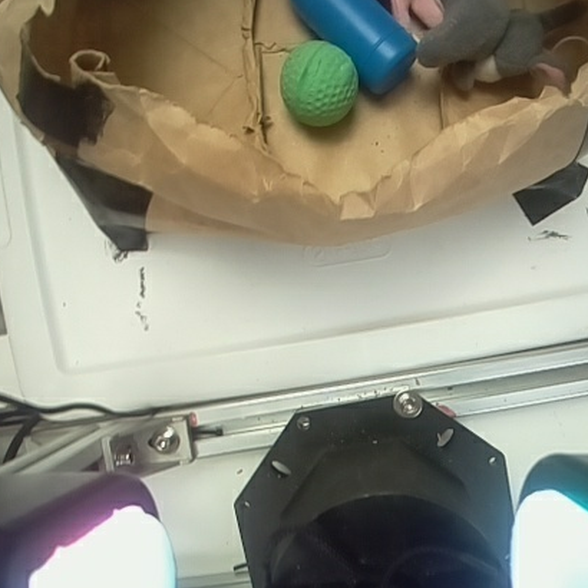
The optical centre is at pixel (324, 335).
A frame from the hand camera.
> Write the position of the bottle relative to the camera as x, y, z, in meters, using the axes x right, y down, z forward.
(0.009, -0.164, 0.234)
> What is the position of the ball expressed in the camera frame? Axes: x right, y down, z forward. Answer in meters.
(-0.002, -0.123, 0.228)
> Please state where the grey toy is relative to the camera as three numbers (x, y, z) in meters, using axes x right, y down, z forward.
(0.080, -0.143, 0.223)
